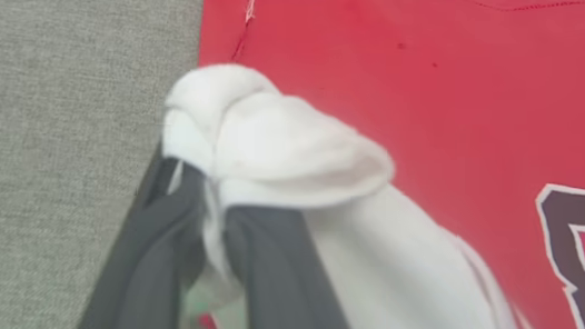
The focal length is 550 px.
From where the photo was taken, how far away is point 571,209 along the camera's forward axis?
0.241 m

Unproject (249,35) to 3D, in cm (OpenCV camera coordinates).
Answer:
(-2.0, -6.1, 25.0)

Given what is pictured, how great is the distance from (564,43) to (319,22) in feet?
0.486

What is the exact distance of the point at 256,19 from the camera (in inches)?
10.13

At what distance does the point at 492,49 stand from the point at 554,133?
0.185 ft

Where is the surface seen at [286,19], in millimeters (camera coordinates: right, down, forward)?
(-3, -72, 264)

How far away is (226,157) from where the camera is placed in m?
0.083

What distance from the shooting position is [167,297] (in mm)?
67

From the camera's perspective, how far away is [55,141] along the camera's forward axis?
19.1 cm

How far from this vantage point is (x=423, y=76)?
0.878 ft

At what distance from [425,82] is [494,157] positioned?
46 millimetres

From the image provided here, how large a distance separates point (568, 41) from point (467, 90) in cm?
9.5

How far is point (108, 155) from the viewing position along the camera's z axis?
19.3 cm

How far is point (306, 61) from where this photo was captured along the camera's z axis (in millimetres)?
250

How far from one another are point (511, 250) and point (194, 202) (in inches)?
6.85

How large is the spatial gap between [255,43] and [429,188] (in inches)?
3.87

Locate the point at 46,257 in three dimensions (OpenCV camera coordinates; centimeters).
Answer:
(-7.6, 2.8, 16.7)

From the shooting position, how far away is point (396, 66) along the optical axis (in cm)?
26.7
